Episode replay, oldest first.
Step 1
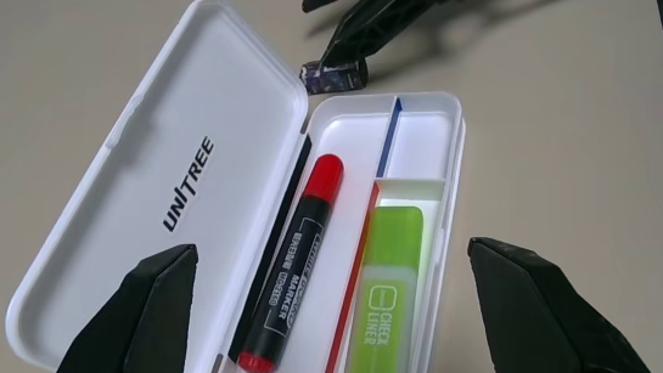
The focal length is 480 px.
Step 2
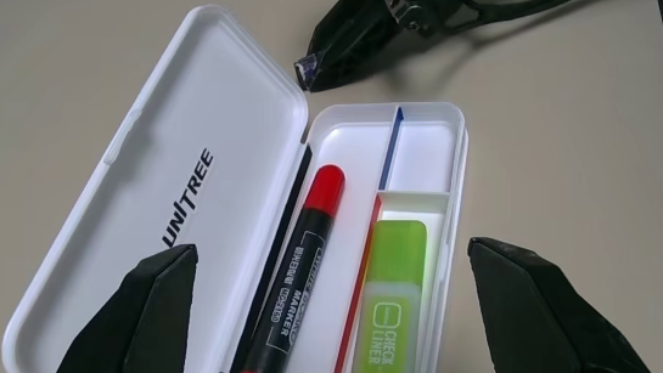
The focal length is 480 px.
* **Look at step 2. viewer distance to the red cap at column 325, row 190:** 254 millimetres.
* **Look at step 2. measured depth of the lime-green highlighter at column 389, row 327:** 204 millimetres.
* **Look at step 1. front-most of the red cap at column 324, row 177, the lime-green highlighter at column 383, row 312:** The lime-green highlighter.
